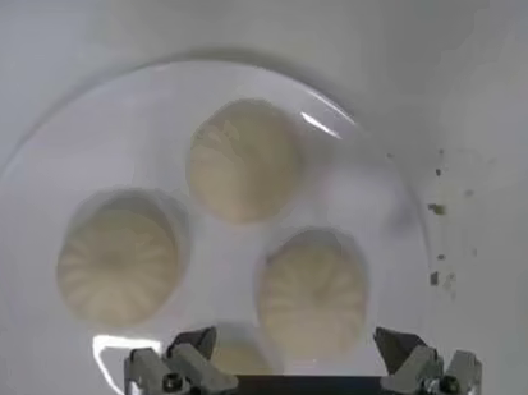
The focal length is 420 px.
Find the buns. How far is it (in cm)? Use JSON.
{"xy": [248, 160], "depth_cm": 28.9}
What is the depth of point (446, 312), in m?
0.315
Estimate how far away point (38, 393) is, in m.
0.272
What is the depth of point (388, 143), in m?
0.313
